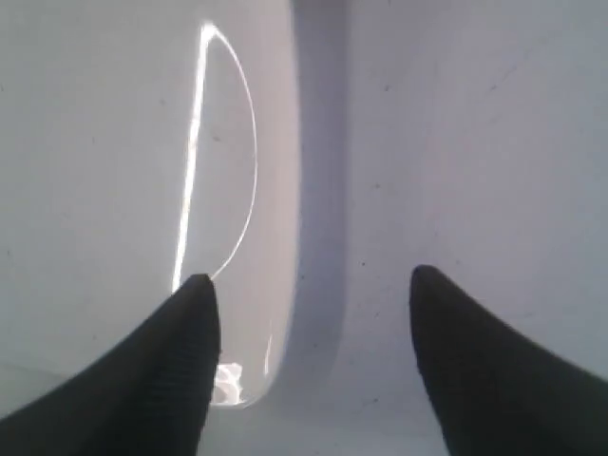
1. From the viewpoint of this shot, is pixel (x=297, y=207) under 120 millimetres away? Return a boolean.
False
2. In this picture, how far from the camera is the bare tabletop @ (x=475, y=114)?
182 millimetres
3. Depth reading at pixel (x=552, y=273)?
180 millimetres
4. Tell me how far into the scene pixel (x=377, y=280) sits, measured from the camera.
200 millimetres
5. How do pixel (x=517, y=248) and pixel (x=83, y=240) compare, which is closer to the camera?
Pixel (x=517, y=248)
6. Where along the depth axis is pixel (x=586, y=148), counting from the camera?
172 millimetres
